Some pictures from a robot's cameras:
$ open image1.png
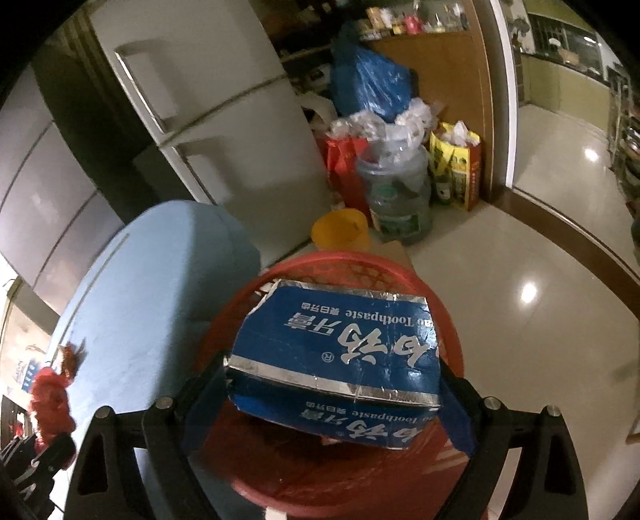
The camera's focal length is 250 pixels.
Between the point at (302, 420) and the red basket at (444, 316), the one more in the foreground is the point at (302, 420).
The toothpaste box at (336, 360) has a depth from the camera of 0.094 m.
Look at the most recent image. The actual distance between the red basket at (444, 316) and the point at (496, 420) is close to 0.129 m.
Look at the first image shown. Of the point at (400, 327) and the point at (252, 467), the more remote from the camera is the point at (252, 467).
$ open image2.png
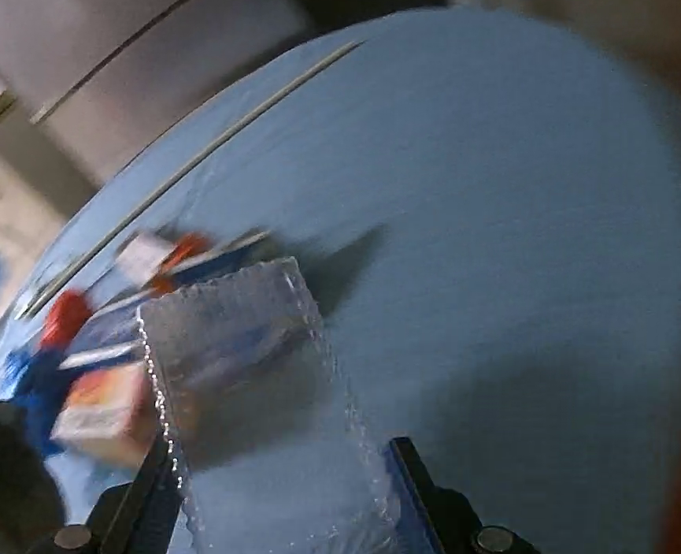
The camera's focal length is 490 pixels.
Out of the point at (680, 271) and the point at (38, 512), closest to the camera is the point at (38, 512).
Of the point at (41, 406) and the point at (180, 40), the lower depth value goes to the point at (41, 406).
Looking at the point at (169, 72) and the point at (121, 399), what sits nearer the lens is the point at (121, 399).
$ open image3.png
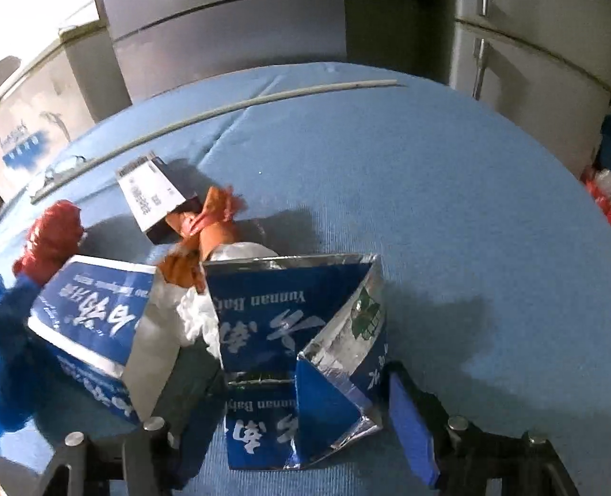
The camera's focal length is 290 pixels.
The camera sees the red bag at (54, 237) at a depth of 0.164 m.
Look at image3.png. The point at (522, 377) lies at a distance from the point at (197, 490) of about 0.165 m.
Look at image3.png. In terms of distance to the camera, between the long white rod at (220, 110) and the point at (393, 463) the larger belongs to the long white rod at (220, 110).
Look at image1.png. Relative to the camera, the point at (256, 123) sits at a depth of 0.701 m.
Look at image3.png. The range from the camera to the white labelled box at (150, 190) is 0.206 m.
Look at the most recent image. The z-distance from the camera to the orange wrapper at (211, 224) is 0.158 m.
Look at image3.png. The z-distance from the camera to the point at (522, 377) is 0.107 m.
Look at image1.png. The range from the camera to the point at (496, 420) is 0.056 m.
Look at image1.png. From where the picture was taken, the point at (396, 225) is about 0.867 m away.
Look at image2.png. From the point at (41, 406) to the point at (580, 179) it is 0.376 m.
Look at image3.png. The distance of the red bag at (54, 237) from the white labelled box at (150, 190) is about 0.087 m.
